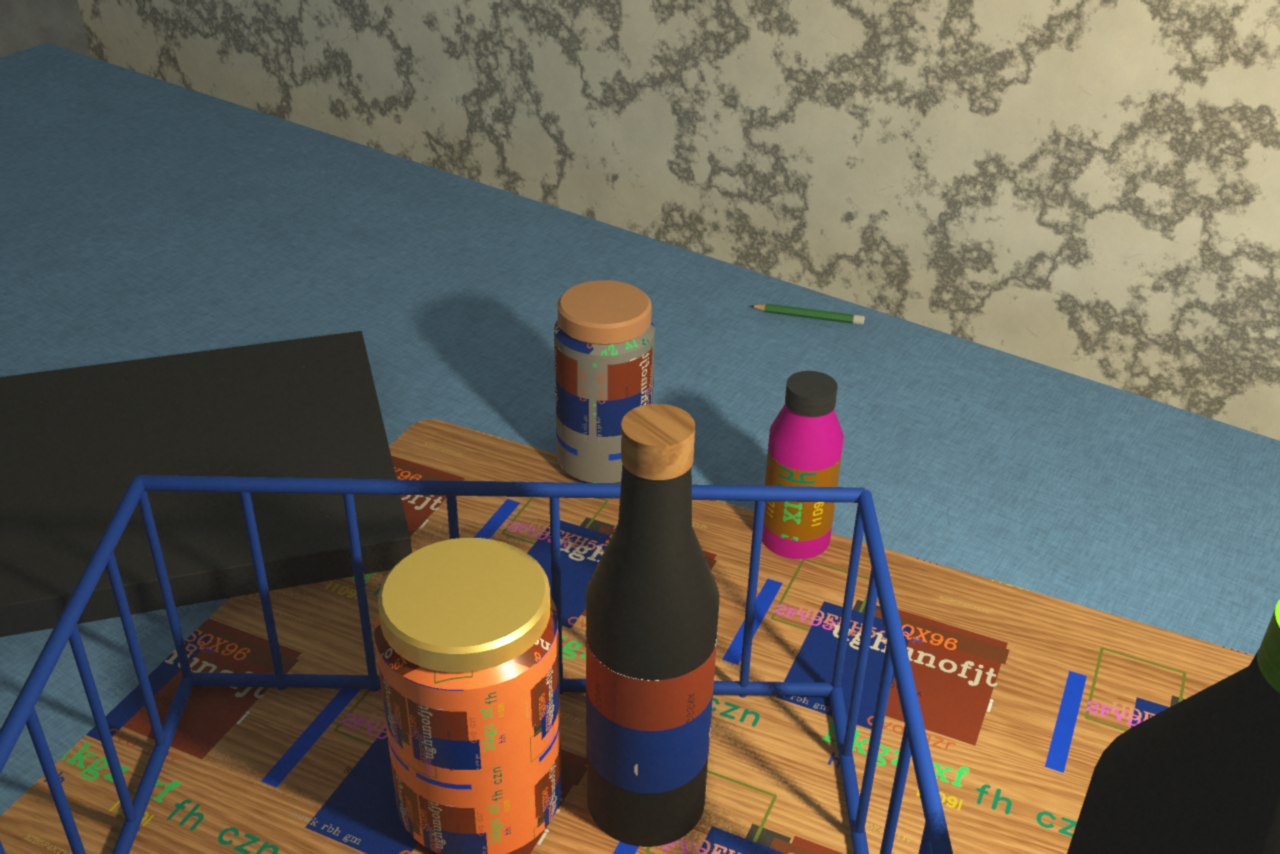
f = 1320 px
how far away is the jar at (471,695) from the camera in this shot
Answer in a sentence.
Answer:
I'd say 56.7 cm.
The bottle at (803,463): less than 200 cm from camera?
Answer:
yes
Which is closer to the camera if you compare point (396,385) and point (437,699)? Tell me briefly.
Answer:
Point (437,699), it seems.
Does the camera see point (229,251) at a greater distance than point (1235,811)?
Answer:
yes
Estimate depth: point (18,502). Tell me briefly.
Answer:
Around 81.7 cm.
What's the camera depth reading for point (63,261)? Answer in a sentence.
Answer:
That's 112.2 cm.
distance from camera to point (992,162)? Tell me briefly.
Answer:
Approximately 102.7 cm.
